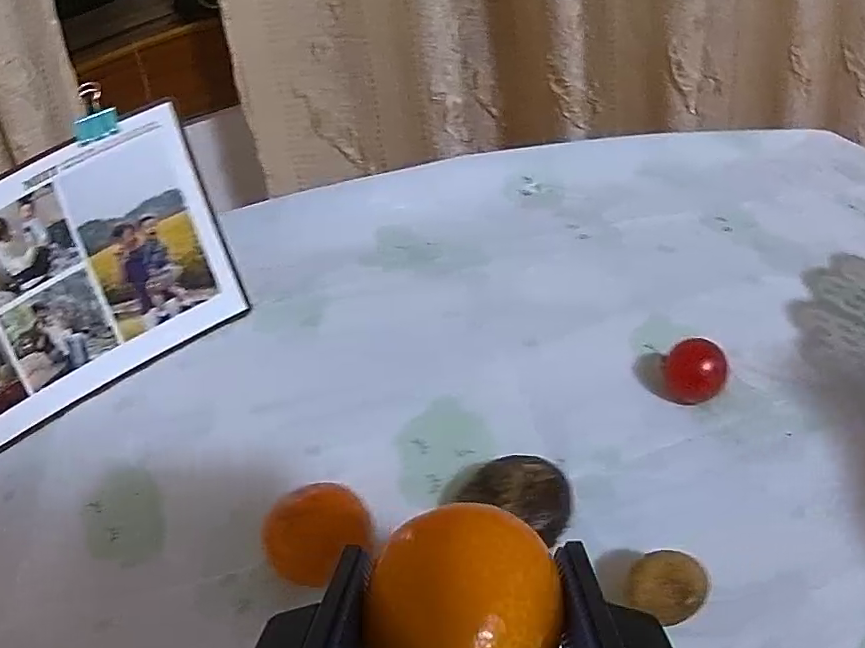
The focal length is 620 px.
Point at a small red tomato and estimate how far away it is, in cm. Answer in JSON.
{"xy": [695, 371], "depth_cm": 25.2}
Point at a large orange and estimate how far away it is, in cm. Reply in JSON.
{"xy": [462, 619], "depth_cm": 9.4}
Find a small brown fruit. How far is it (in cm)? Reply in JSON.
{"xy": [665, 586], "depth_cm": 17.8}
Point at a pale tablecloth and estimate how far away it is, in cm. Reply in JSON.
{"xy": [470, 263], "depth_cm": 37.1}
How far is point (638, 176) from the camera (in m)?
0.446
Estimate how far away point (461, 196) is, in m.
0.432
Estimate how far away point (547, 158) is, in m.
0.452
